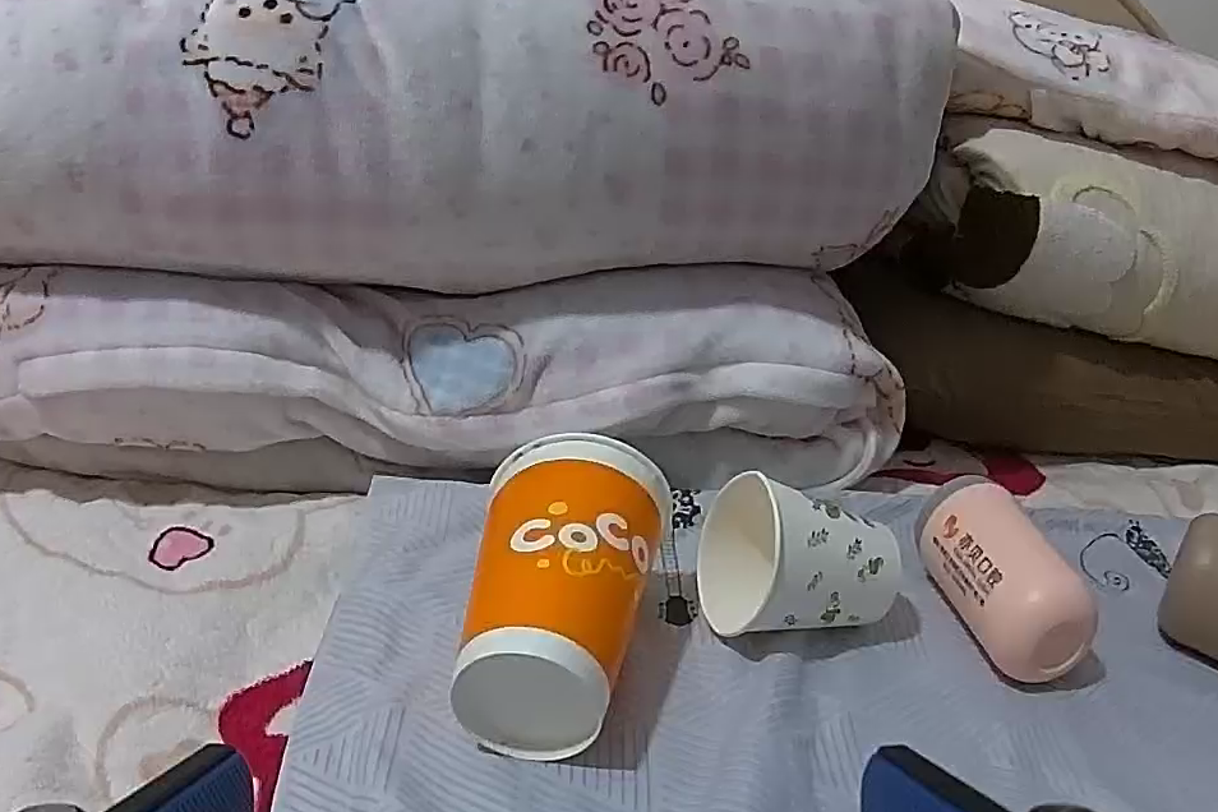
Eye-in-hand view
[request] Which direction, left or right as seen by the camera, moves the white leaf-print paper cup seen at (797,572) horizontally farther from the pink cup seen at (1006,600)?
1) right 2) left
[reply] 2) left
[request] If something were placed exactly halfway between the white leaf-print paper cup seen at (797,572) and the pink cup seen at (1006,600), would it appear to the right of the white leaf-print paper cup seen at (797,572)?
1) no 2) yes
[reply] 2) yes
